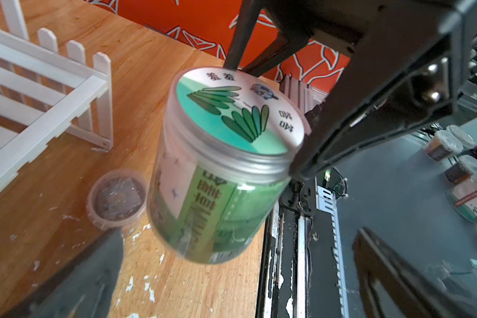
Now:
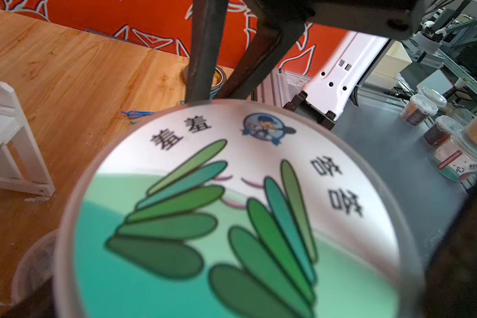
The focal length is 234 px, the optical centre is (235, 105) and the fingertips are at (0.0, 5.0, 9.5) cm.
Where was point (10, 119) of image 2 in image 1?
[103, 81]
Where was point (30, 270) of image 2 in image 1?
[98, 195]
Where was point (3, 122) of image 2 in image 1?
[99, 83]
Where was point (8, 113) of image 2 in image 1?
[103, 77]
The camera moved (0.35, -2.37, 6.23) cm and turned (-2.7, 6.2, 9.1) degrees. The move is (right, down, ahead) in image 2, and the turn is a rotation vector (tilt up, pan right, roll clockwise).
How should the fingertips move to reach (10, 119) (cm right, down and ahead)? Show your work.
Same point in image 1: (103, 81)
Lens distortion: small
With the camera's turn undone = (103, 81) rotated by (2.7, -6.2, -9.1) degrees = (63, 93)
Parallax in x = 63 − 10 = 53 px
Pixels from centre = 63 − 235 = -172 px
Depth = (focal length × move right − pixels from centre × move ahead) / parallax = (234 × 0.35 − (-172) × 6.23) / 53 = (81.9 − (-1071.56)) / 53 = 1153.46 / 53 = 21.8 cm
Right of the camera ≈ -21.1 cm
Down from the camera ≈ 1.2 cm
From the fingertips = (right, down, depth) − fingertips = (-21.1, 1.2, 21.8) − (0.0, 5.0, 9.5) = (-21.1, -3.8, 12.3) cm
Between the fingers? no
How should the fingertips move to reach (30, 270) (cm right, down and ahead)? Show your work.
Same point in image 1: (98, 195)
Lens distortion: small
With the camera's turn undone = (98, 195) rotated by (2.7, -6.2, -9.1) degrees = (81, 212)
Parallax in y = 212 − 270 = -58 px
Pixels from centre = 212 − 105 = 107 px
Depth = (focal length × move down − pixels from centre × move ahead) / parallax = (234 × (-2.37) − 107 × 6.23) / (-58) = (-554.58 − 666.61) / (-58) = -1221.19 / (-58) = 21.1 cm
Right of the camera ≈ -18.6 cm
Down from the camera ≈ 14.0 cm
From the fingertips = (right, down, depth) − fingertips = (-18.6, 14.0, 21.1) − (0.0, 5.0, 9.5) = (-18.6, 9.0, 11.6) cm
Between the fingers? no
